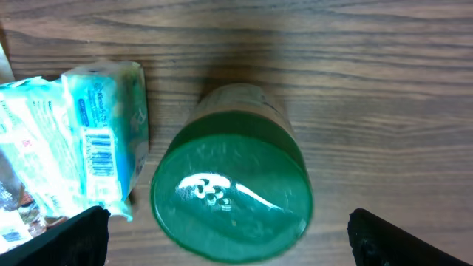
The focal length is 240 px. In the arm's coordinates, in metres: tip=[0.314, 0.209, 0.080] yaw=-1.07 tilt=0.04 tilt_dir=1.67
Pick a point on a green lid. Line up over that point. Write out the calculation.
Green lid: at (232, 195)
Going straight down, the gripper lands at: (233, 216)
Gap right in the picture ≈ -0.001 m
Gap up in the picture ≈ 0.009 m
Picture right, in the arm's axes = (cos(yaw), sin(yaw)) = (cos(-1.07), sin(-1.07)) = (0.480, -0.877)
Picture up, in the arm's axes = (-sin(yaw), cos(yaw)) = (0.877, 0.480)
Move = gap right × picture right + gap up × picture up = -0.001 × (0.480, -0.877) + 0.009 × (0.877, 0.480) = (0.007, 0.005) m
New position = tip + move = (0.314, 0.209) + (0.007, 0.005) = (0.321, 0.214) m
Distance to move = √(0.007² + 0.005²) = 0.009 m
Lined up to begin with (within 0.02 m)? 0.009 < 0.02, so yes
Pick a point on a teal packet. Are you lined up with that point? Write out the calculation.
Teal packet: at (91, 137)
Going straight down, the gripper lands at: (233, 216)
Gap right in the picture ≈ -0.076 m
Gap up in the picture ≈ 0.017 m
Picture right, in the arm's axes = (cos(yaw), sin(yaw)) = (cos(-1.07), sin(-1.07)) = (0.480, -0.877)
Picture up, in the arm's axes = (-sin(yaw), cos(yaw)) = (0.877, 0.480)
Move = gap right × picture right + gap up × picture up = -0.076 × (0.480, -0.877) + 0.017 × (0.877, 0.480) = (-0.022, 0.075) m
New position = tip + move = (0.314, 0.209) + (-0.022, 0.075) = (0.292, 0.284) m
Distance to move = √((-0.022)² + 0.075²) = 0.078 m
Lined up (within 0.02 m)? 0.078 ≥ 0.02, so no
